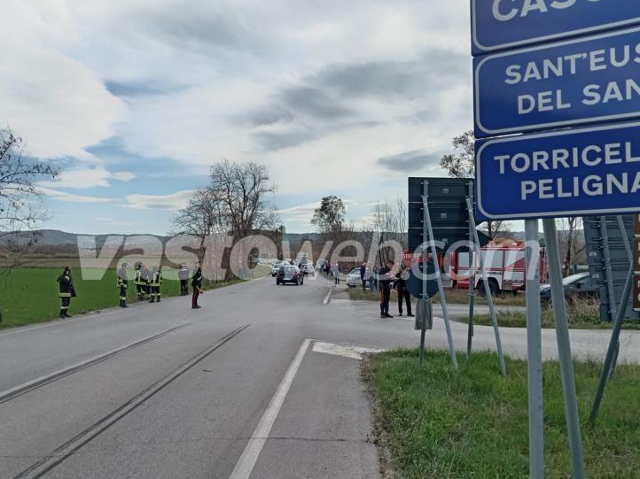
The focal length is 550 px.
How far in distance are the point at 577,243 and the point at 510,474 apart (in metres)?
34.8

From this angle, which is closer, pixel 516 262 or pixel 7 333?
pixel 7 333

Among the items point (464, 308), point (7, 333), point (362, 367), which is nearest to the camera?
point (362, 367)

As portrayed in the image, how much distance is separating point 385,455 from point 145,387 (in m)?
3.83

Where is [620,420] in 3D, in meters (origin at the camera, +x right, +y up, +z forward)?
(2.99, -1.80, 5.58)

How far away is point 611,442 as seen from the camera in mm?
5028

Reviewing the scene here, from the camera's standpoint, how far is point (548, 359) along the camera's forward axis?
377 inches

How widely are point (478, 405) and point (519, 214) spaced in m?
4.08

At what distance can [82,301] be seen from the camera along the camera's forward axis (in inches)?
1100

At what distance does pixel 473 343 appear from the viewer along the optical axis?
12333 mm

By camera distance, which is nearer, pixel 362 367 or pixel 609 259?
pixel 609 259

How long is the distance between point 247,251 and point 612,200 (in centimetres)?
6475

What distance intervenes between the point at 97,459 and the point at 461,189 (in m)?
6.63

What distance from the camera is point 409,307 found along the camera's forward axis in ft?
63.0

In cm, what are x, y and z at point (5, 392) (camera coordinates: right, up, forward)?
(-403, -197, 696)

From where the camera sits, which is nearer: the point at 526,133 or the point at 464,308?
the point at 526,133

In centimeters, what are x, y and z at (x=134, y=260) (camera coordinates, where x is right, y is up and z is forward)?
(-1114, -128, 3283)

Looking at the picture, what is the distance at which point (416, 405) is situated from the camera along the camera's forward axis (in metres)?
6.08

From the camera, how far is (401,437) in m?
5.16

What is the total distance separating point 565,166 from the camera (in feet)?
8.78

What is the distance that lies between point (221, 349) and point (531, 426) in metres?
8.53

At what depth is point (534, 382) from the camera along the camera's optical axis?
111 inches

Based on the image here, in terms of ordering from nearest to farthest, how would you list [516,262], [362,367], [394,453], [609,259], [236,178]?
[394,453], [609,259], [362,367], [516,262], [236,178]
